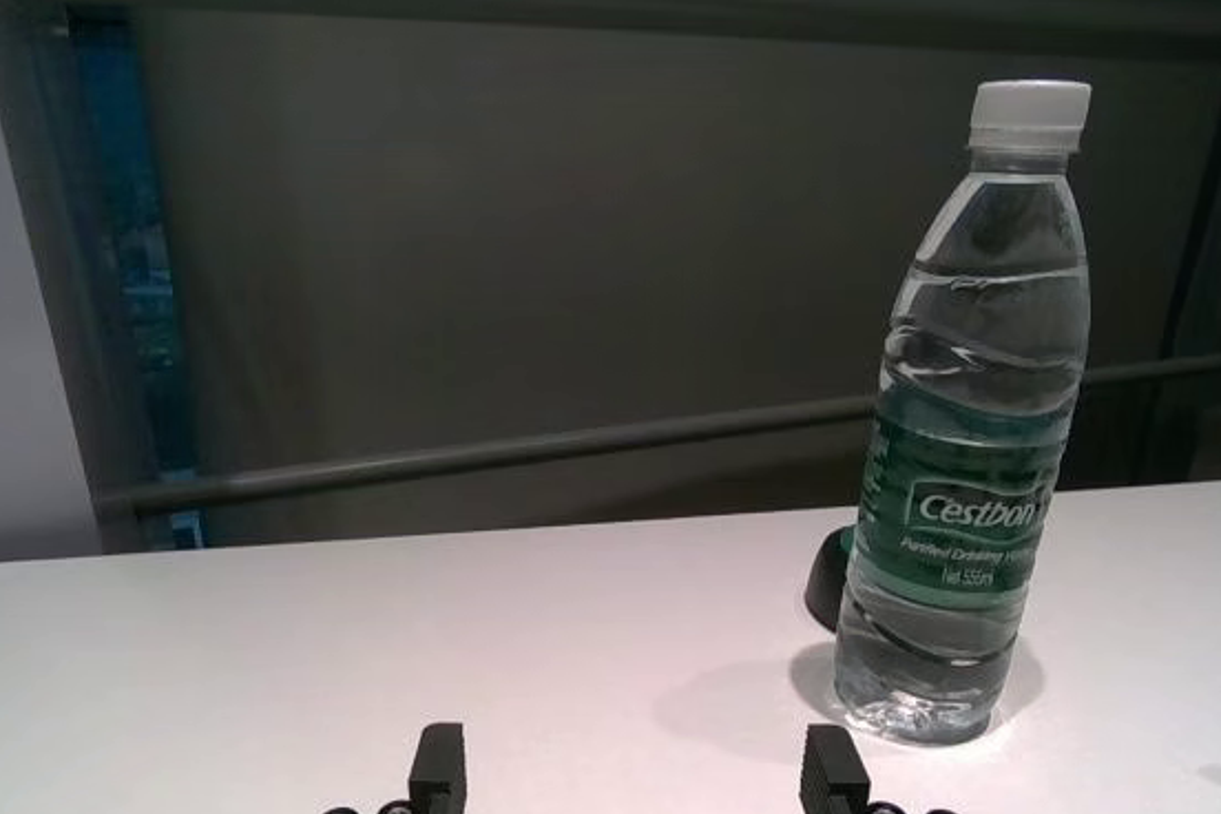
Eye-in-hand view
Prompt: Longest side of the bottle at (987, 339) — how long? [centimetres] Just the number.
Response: 22.6

